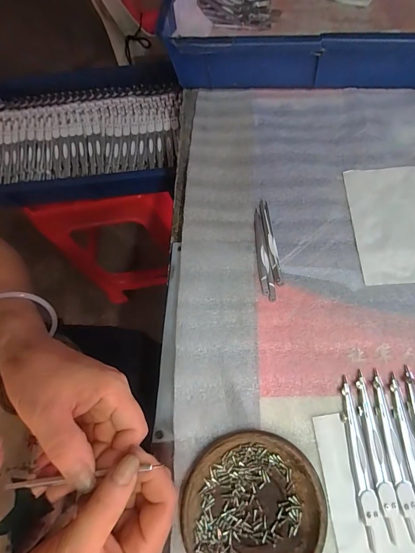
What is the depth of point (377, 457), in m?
0.266
